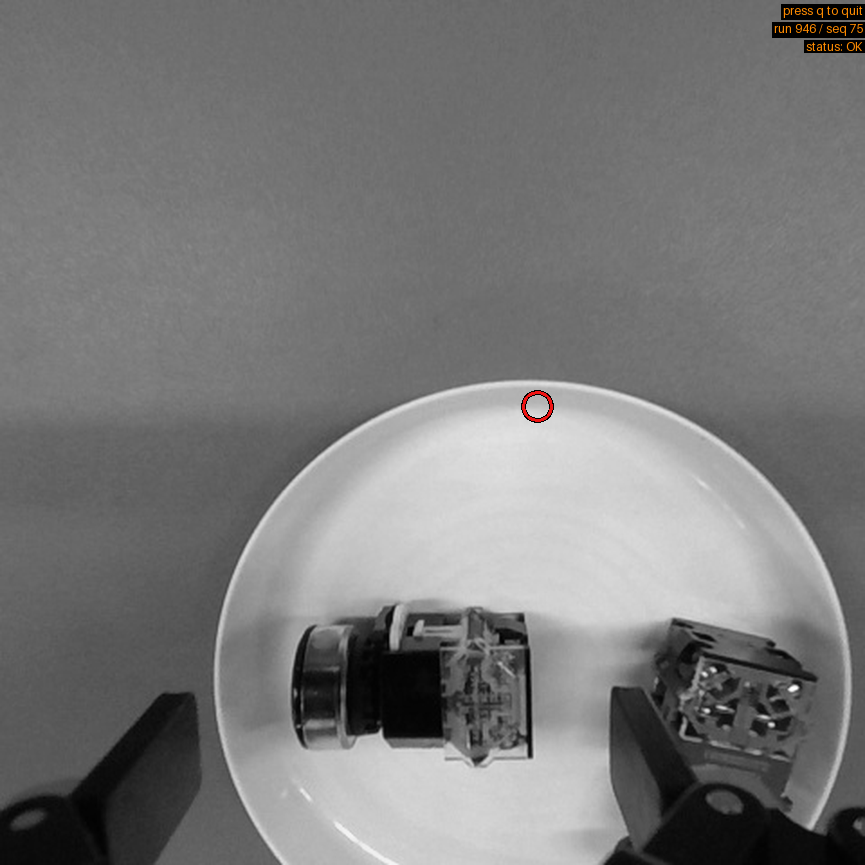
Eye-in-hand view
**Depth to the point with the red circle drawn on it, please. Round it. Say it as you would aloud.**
Twenty centimetres

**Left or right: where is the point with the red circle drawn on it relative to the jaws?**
Right

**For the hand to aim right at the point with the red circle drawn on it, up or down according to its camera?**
Up

